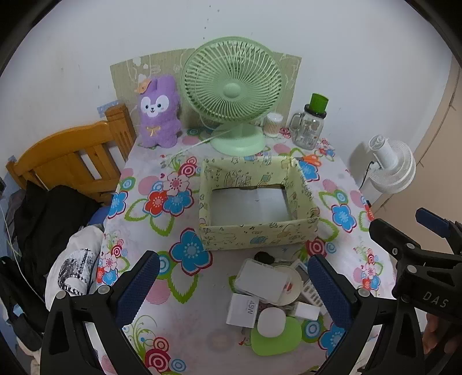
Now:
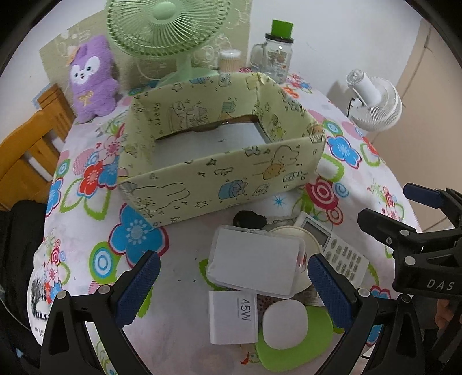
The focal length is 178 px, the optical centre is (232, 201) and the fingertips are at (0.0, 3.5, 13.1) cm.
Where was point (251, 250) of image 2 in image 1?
[262, 275]
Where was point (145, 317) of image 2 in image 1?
[185, 304]
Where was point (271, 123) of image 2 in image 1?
[292, 196]
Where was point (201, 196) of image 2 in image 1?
[241, 241]
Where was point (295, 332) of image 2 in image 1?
[276, 328]
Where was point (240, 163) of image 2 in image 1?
[266, 230]
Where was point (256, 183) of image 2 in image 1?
[273, 238]
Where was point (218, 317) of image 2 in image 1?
[234, 308]
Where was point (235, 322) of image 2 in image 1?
[243, 313]
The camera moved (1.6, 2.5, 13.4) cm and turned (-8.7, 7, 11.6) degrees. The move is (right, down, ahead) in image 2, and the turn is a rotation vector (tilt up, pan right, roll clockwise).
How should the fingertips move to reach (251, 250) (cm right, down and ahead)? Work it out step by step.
Match in image 1: (262, 275)
Lens distortion: too large to triangulate
Depth: about 15.1 cm
Right of the camera = (x - centre x) * depth / focal length = (251 - 232) * 15.1 / 178 = 1.6 cm
Down from the camera = (y - centre y) * depth / focal length = (250 - 201) * 15.1 / 178 = 4.2 cm
From the fingertips = (right, down, depth) - fingertips = (1.6, 4.2, 15.1) - (0.0, 3.5, 13.1) = (1.6, 0.7, 2.0) cm
Would closing now pinch that exact spot? no
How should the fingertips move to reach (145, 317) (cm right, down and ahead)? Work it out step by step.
Match in image 1: (185, 304)
Lens distortion: too large to triangulate
Depth: about 15.0 cm
Right of the camera: about -9.7 cm
Down from the camera: about 13.1 cm
From the fingertips = (right, down, depth) - fingertips = (-9.7, 13.1, 15.0) - (0.0, 3.5, 13.1) = (-9.7, 9.6, 1.9) cm
Would closing now pinch that exact spot? no
